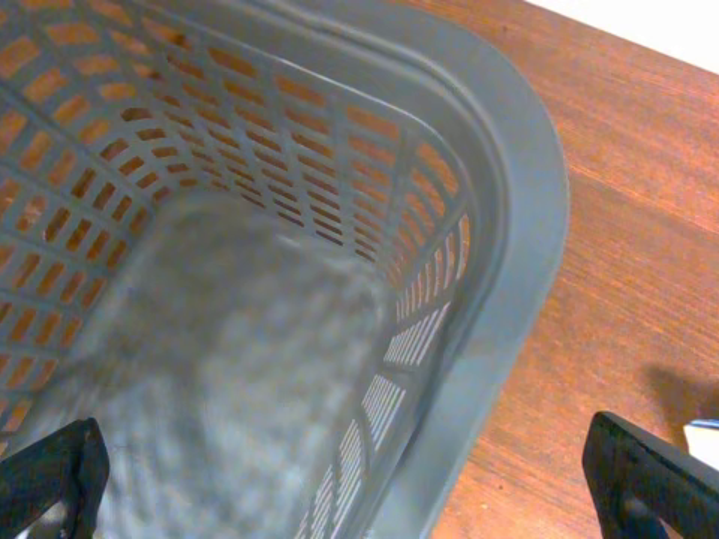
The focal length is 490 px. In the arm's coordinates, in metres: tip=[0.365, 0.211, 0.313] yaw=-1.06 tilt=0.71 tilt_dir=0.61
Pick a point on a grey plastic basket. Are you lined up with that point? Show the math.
Grey plastic basket: pixel (66, 110)
Going straight down, the gripper lands at: (381, 405)
Offset right in the picture ≈ -0.188 m
Offset up in the picture ≈ 0.178 m
Picture right, in the arm's axes = (cos(yaw), sin(yaw)) = (cos(-1.06), sin(-1.06)) = (0.489, -0.872)
Picture up, in the arm's axes = (-sin(yaw), cos(yaw)) = (0.872, 0.489)
Move = offset right × picture right + offset up × picture up = -0.188 × (0.489, -0.872) + 0.178 × (0.872, 0.489) = (0.063, 0.251) m
New position = tip + move = (0.365, 0.211) + (0.063, 0.251) = (0.428, 0.462) m
Distance to move = √(0.063² + 0.251²) = 0.259 m
Lined up (within 0.02 m)? 0.259 ≥ 0.02, so no
